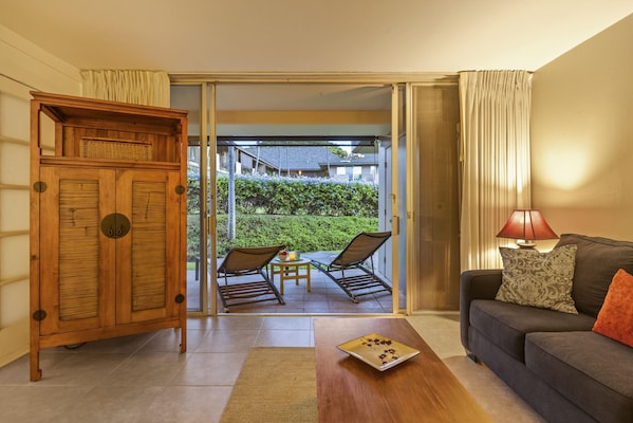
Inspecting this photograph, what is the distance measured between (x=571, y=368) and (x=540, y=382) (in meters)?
0.27

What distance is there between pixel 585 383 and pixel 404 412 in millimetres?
836

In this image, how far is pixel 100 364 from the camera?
2.32 m

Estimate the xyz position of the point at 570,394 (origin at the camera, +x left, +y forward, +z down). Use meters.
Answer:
(-1.10, 1.39, 0.79)

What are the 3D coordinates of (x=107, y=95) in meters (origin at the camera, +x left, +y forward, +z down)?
(1.95, 3.06, -1.08)

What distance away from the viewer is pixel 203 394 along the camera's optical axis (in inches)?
76.0

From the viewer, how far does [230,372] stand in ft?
7.17

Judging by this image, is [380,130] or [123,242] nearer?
[123,242]

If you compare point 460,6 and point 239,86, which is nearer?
point 460,6

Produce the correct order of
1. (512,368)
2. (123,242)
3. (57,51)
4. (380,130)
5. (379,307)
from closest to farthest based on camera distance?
(512,368) < (123,242) < (57,51) < (379,307) < (380,130)

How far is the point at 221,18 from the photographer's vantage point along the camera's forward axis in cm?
226

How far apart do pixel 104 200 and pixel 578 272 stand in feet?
10.4

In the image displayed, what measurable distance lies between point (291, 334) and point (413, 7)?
8.71 ft

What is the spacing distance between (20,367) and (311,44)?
3.16 m

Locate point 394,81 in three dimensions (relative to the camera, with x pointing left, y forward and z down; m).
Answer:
(-0.79, 3.22, -1.30)

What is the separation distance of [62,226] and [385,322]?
216cm

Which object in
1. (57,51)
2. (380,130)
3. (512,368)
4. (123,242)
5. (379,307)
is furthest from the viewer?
(380,130)

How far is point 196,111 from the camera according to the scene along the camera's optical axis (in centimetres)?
329

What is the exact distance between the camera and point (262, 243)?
289 inches

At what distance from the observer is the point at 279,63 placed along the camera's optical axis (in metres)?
2.96

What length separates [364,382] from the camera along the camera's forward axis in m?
1.28

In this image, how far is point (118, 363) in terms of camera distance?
2.34 m

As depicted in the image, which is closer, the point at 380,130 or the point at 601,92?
the point at 601,92
